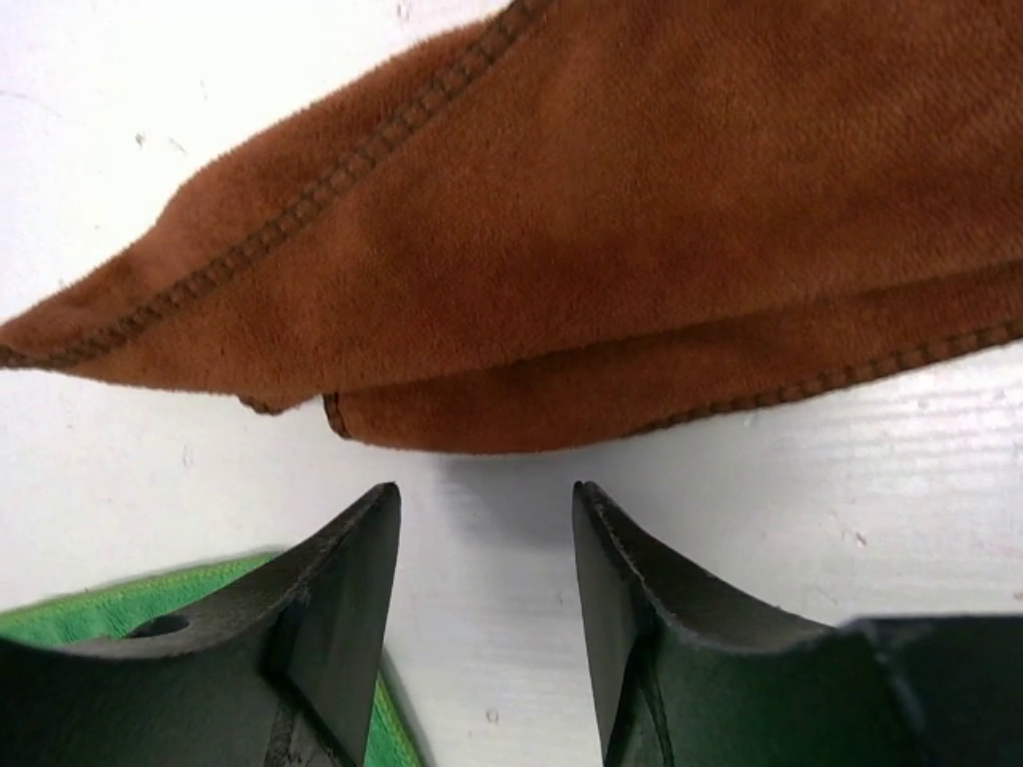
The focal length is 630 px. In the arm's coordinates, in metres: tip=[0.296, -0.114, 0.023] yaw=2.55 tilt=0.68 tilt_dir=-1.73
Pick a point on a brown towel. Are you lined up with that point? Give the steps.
Brown towel: at (584, 222)
Where the gripper would land, going straight down: (504, 473)
Gap right in the picture ≈ 0.023 m
Gap up in the picture ≈ 0.061 m
Picture right, in the arm's axes = (cos(yaw), sin(yaw)) = (cos(2.55), sin(2.55)) = (-0.830, 0.558)
Picture up, in the arm's axes = (-sin(yaw), cos(yaw)) = (-0.558, -0.830)
Move = gap right × picture right + gap up × picture up = 0.023 × (-0.830, 0.558) + 0.061 × (-0.558, -0.830) = (-0.053, -0.038) m
Goal = tip + move = (0.296, -0.114) + (-0.053, -0.038) = (0.243, -0.152) m
Length of the move = √((-0.053)² + (-0.038)²) = 0.065 m
Lined up (within 0.02 m)? 0.065 ≥ 0.02, so no
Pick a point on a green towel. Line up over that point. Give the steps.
Green towel: at (112, 611)
Where the gripper would land, going straight down: (504, 473)
Gap right in the picture ≈ -0.143 m
Gap up in the picture ≈ -0.067 m
Picture right, in the arm's axes = (cos(yaw), sin(yaw)) = (cos(2.55), sin(2.55)) = (-0.830, 0.558)
Picture up, in the arm's axes = (-sin(yaw), cos(yaw)) = (-0.558, -0.830)
Move = gap right × picture right + gap up × picture up = -0.143 × (-0.830, 0.558) + (-0.067) × (-0.558, -0.830) = (0.156, -0.024) m
Goal = tip + move = (0.296, -0.114) + (0.156, -0.024) = (0.452, -0.138) m
Length of the move = √(0.156² + (-0.024)²) = 0.158 m
Already lined up (within 0.02 m)? 0.158 ≥ 0.02, so no
